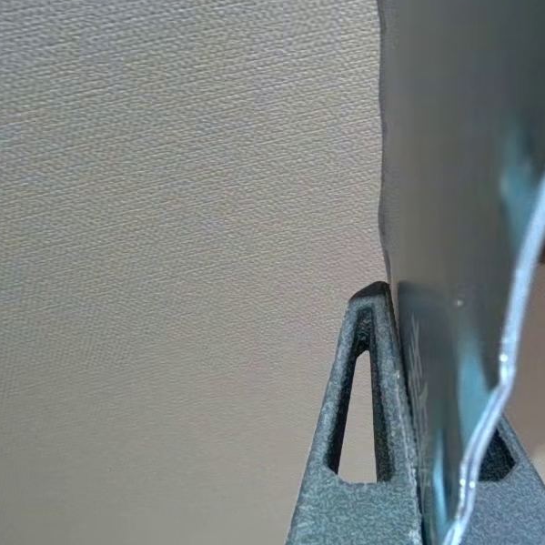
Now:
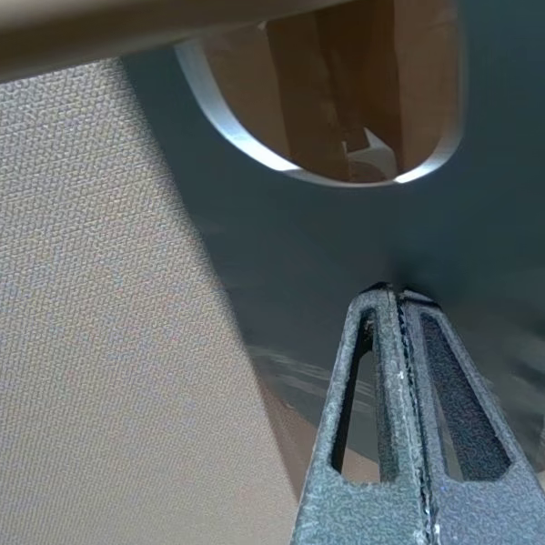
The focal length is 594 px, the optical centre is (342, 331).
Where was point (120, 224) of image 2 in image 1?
[371, 46]
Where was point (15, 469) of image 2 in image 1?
[204, 319]
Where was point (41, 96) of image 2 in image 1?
out of view
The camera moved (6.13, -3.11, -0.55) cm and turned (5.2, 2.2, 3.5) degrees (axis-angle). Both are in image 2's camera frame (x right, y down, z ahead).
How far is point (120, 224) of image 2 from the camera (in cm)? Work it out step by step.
In image 1: (371, 46)
Lens distortion: small
With the camera's turn undone = (371, 46) rotated by (-5.2, -2.2, -3.5) degrees = (332, 109)
Shift in x = 332 − 120 = 212 px
Pixels from centre = 332 − 342 = -10 px
Depth = (focal length × move right − pixels from centre × move ahead) / shift = (594 × 6.13 − (-10) × (-0.55)) / 212 = (3641.22 − 5.5) / 212 = 3635.72 / 212 = 17.1 cm
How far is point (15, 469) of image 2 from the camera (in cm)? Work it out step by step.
In image 1: (204, 319)
Lens distortion: small
With the camera's turn undone = (204, 319) rotated by (-5.2, -2.2, -3.5) degrees = (180, 382)
Shift in x = 180 − 15 = 165 px
Pixels from centre = 180 − 342 = -162 px
Depth = (focal length × move right − pixels from centre × move ahead) / shift = (594 × 6.13 − (-162) × (-0.55)) / 165 = (3641.22 − 89.1) / 165 = 3552.12 / 165 = 21.5 cm
